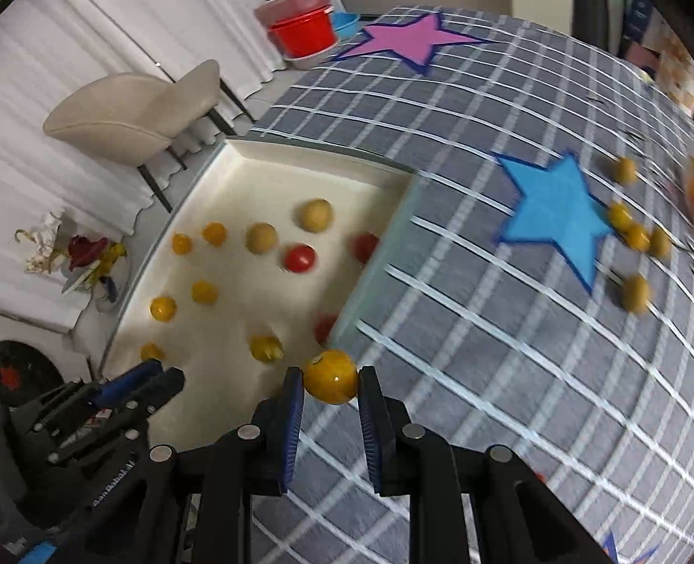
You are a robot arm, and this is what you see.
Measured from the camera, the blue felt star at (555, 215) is 18cm away.
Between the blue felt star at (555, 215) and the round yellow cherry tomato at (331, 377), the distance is 20cm.
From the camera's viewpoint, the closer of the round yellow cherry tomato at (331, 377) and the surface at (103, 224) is the round yellow cherry tomato at (331, 377).
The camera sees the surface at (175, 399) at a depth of 21cm.
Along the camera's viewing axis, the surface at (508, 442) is 14cm out.
